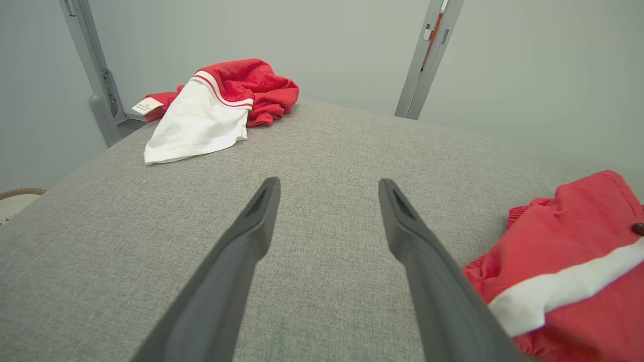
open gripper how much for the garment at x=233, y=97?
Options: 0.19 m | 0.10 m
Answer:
0.10 m
